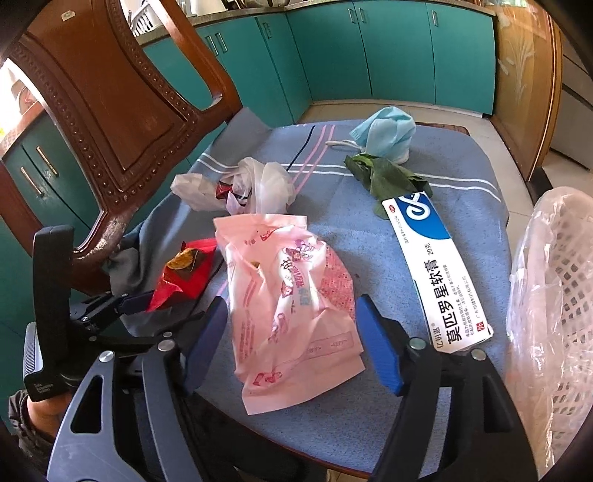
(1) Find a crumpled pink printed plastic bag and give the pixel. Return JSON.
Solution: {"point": [292, 315]}
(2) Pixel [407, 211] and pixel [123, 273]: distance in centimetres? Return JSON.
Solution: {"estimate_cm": 30.3}
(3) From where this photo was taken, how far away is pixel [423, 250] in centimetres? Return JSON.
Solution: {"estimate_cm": 14.1}
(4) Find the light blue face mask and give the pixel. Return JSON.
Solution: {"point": [385, 134]}
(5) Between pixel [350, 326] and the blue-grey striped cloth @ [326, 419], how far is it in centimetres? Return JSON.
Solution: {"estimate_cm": 6.5}
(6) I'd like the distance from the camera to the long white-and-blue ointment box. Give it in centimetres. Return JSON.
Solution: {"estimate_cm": 13.1}
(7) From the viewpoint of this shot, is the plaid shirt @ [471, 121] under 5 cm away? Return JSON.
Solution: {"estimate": null}
